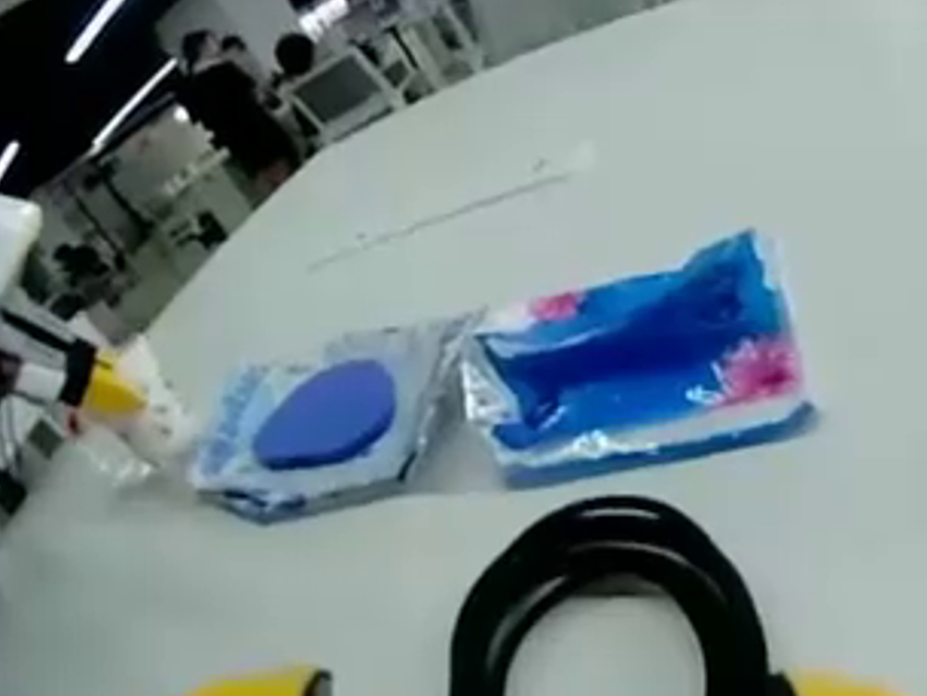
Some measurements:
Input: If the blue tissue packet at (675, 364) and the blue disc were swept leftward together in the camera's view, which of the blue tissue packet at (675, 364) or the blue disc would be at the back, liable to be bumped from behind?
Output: the blue tissue packet
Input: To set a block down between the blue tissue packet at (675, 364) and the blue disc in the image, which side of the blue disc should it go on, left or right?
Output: right
